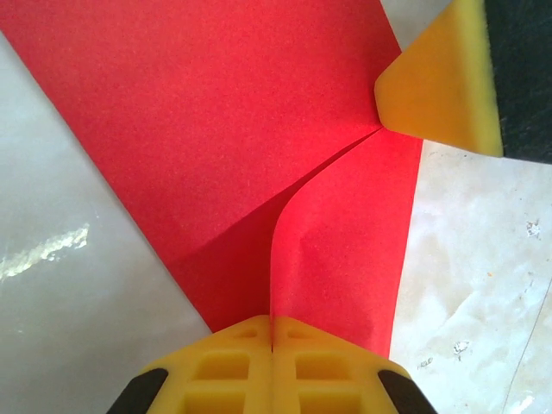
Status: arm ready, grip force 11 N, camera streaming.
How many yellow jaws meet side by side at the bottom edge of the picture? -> There are two yellow jaws at the bottom edge.
Are the camera and the spot at 411,70 separated by more than 0.13 m? -> No.
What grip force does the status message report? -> 11 N
How far away does the red paper sheet at pixel 216,129 sit from the point where this was shot, in m? -> 0.088
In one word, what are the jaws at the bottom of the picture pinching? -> Paper
distance the red paper sheet at pixel 216,129 and the spot at 428,82
Answer in m. -> 0.052
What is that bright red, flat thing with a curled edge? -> It looks like a piece of red paper.
